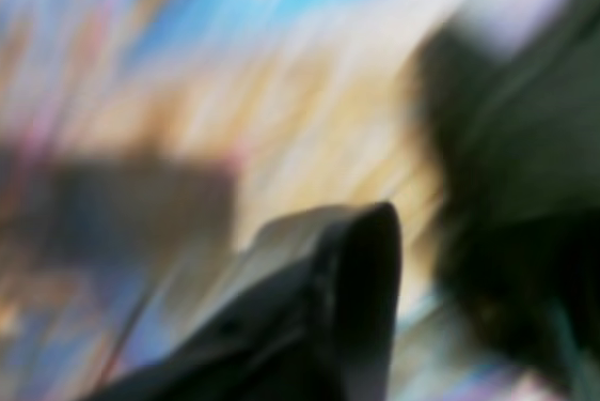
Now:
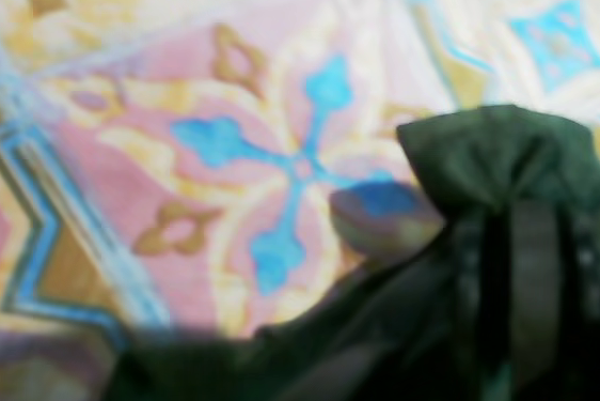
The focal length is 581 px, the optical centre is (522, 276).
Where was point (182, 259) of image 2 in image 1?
out of view
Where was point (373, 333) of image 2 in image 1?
on the gripper
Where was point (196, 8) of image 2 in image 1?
out of view
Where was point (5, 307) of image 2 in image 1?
out of view
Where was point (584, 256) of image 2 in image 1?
on the gripper
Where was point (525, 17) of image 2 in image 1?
out of view
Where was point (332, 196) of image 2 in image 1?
out of view
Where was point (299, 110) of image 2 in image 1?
out of view
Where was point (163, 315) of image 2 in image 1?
out of view
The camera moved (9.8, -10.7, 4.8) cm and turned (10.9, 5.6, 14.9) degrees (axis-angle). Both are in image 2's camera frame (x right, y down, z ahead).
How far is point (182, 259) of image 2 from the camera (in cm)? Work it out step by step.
Match in image 1: out of view, so can't triangulate
Estimated depth: about 14.0 cm
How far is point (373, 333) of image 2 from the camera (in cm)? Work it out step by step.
Match in image 1: it moves with the camera, so can't triangulate
Estimated depth: about 8.5 cm
